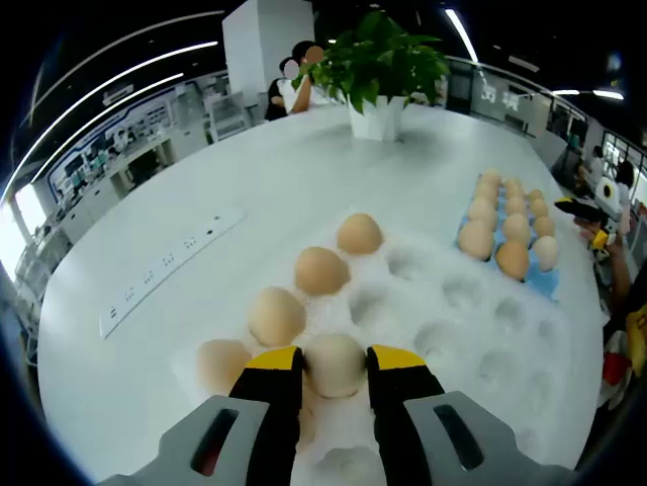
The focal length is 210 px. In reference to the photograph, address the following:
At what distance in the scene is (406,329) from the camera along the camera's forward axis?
0.427 ft

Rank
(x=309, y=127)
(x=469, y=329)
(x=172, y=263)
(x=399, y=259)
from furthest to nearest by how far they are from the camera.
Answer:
1. (x=309, y=127)
2. (x=172, y=263)
3. (x=399, y=259)
4. (x=469, y=329)

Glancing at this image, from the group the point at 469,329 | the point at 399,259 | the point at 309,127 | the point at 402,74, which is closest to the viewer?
the point at 469,329

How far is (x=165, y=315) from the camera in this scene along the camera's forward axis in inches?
6.99

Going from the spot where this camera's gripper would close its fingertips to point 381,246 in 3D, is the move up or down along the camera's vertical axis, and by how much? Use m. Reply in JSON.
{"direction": "up", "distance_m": 0.050}

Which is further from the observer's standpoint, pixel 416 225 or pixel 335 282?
pixel 416 225

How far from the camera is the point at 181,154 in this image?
1751mm

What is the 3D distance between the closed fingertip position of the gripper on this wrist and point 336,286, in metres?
0.04

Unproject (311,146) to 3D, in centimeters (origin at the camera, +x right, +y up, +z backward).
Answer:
(-4.7, 24.9, -49.2)

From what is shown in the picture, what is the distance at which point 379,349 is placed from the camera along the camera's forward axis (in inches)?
4.02

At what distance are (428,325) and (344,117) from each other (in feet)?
2.78

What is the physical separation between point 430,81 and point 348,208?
1.286 ft

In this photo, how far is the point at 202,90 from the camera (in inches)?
136.61

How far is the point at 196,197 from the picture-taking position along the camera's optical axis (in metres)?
0.36

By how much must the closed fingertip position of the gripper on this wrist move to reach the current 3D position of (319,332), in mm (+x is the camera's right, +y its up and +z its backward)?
(-4, -5, -7)

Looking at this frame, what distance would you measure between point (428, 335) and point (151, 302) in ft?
0.96

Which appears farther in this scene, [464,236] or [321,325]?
[464,236]

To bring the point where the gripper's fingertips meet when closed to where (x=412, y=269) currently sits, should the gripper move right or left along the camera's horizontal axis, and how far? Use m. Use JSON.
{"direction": "right", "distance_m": 0.070}

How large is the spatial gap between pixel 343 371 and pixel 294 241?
17.0 cm

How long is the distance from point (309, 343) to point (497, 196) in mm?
296

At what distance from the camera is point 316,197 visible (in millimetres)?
313

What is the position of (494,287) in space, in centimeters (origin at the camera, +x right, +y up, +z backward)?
(14.1, -3.5, -14.3)

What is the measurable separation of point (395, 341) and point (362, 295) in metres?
0.04

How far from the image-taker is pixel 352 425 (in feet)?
0.29

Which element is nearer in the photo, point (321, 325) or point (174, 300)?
point (321, 325)

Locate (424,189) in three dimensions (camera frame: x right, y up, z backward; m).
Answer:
(0.152, 0.092, -0.317)

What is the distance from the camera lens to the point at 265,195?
33.0cm
